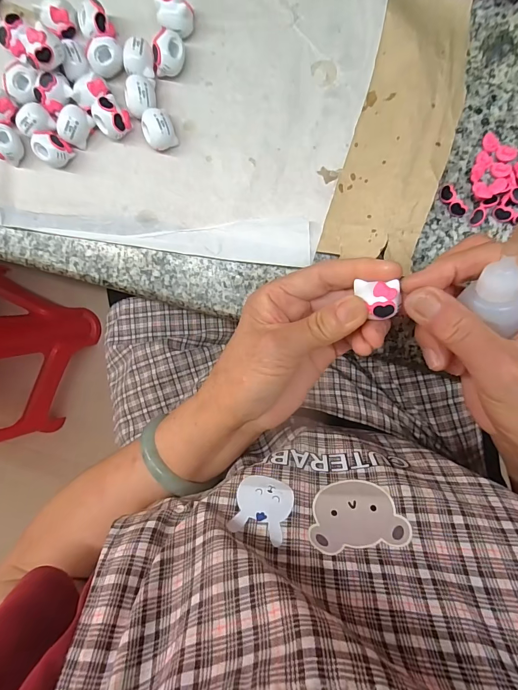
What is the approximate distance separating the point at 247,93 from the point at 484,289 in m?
0.213

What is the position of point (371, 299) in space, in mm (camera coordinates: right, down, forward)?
(61, -25, 189)

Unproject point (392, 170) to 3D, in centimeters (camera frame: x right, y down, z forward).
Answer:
(9.2, -12.0, 24.1)

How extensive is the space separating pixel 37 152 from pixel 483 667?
0.388 m

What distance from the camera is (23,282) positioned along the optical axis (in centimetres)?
104.6

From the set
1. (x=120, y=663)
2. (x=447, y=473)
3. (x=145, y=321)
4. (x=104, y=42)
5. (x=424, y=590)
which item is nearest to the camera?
(x=120, y=663)

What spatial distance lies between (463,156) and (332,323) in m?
0.165

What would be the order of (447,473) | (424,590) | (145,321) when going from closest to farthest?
(424,590) → (447,473) → (145,321)

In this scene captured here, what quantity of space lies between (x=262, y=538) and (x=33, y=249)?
0.914 feet

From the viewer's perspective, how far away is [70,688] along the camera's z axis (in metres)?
0.133

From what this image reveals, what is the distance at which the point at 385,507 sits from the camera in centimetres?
19.2

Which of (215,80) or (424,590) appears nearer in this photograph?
(424,590)

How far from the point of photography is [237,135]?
25.6cm

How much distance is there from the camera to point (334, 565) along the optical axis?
170 millimetres

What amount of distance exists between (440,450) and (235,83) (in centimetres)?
36.1

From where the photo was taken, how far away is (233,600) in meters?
0.142

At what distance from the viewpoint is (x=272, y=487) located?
0.202 m

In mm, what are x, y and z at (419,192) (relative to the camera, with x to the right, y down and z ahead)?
(109, -103, 237)

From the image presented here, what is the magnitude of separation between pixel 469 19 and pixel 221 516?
1.165ft

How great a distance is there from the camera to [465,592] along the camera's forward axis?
159mm

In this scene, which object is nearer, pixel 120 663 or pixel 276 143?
pixel 120 663

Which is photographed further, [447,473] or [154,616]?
[447,473]

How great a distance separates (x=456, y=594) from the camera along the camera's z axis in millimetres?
157
